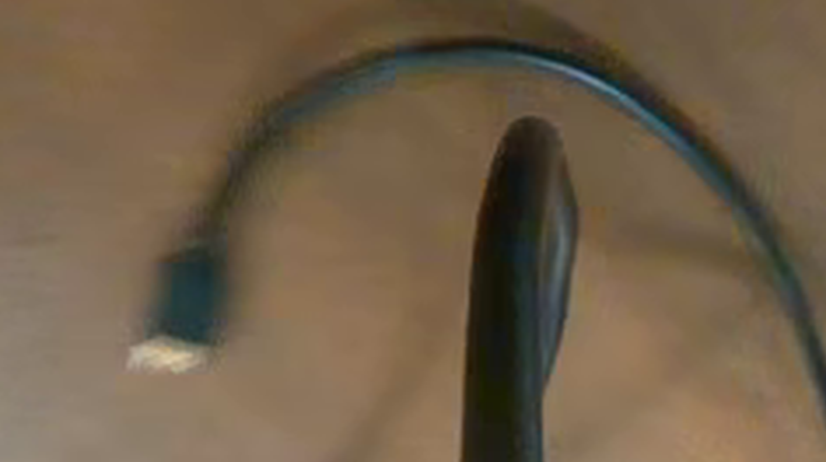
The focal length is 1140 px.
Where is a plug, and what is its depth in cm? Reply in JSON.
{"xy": [176, 341], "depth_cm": 28.1}
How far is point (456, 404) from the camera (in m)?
0.291
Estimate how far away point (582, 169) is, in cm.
28.6
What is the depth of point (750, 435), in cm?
30.1
